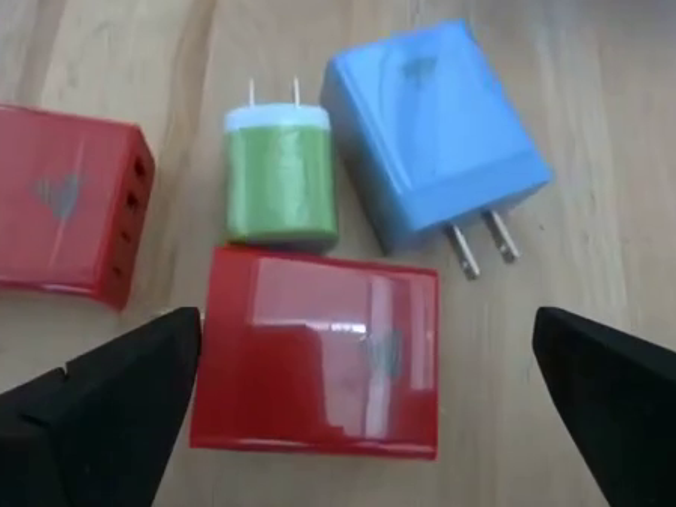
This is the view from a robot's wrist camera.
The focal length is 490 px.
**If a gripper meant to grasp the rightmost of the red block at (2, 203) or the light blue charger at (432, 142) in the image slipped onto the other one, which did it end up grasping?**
The red block

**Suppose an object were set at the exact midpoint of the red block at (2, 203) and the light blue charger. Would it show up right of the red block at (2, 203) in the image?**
Yes

